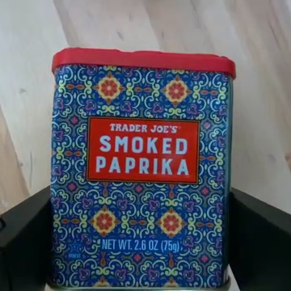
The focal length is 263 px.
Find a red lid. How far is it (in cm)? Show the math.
Location: (145, 60)
Edges: (53, 60), (234, 65)
Size in the image = √((234 - 53)² + (65 - 60)²) = 181 px
Physical size ≈ 6.0 cm
Distance from the camera = focal length × physical size / size in the image = 263 × 6.0 / 181 = 8.7 cm
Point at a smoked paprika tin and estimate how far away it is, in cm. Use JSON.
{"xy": [141, 162], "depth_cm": 8.3}
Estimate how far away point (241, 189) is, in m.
0.137
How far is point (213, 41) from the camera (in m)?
0.143
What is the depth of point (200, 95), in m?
0.084
